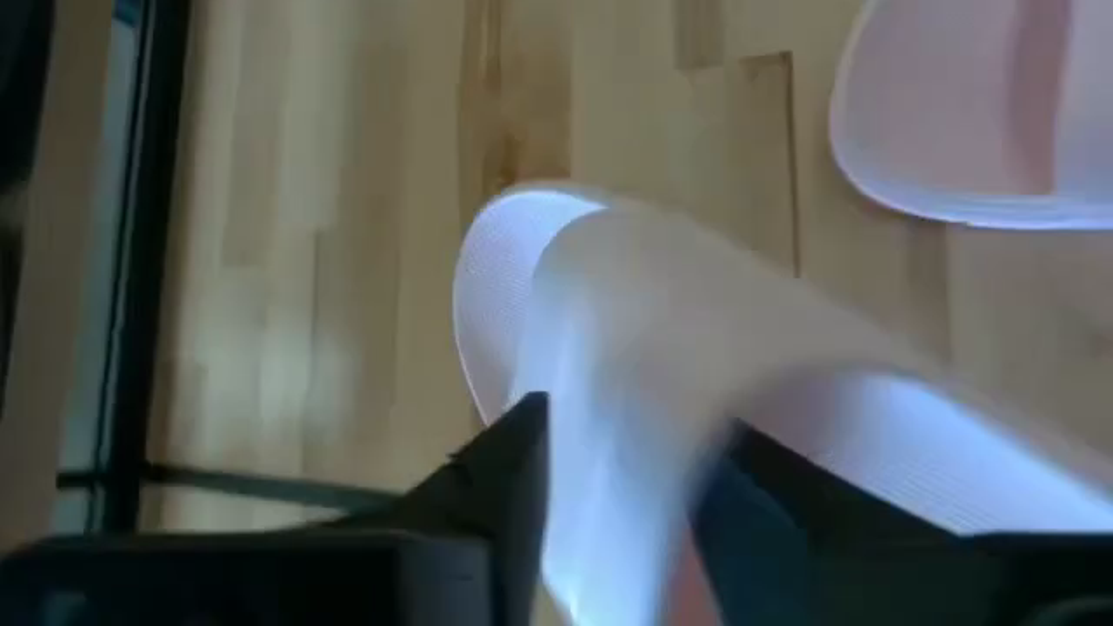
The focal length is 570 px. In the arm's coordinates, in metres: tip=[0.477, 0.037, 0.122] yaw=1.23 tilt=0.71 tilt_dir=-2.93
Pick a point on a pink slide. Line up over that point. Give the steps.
Pink slide: pixel (971, 103)
Where the gripper would land: (613, 415)
Offset right in the image ≈ 0.091 m
Offset up in the image ≈ 0.101 m
Image right, in the arm's axes = (cos(yaw), sin(yaw)) = (cos(1.23), sin(1.23)) = (0.334, 0.942)
Image up, in the arm's axes = (-sin(yaw), cos(yaw)) = (-0.942, 0.334)
Move = offset right × image right + offset up × image up = 0.091 × (0.334, 0.942) + 0.101 × (-0.942, 0.334) = (-0.065, 0.119) m
New position = tip + move = (0.477, 0.037) + (-0.065, 0.119) = (0.412, 0.156) m
Length of the move = √((-0.065)² + 0.119²) = 0.136 m
Lined up to begin with (within 0.02 m)? 0.136 ≥ 0.02, so no
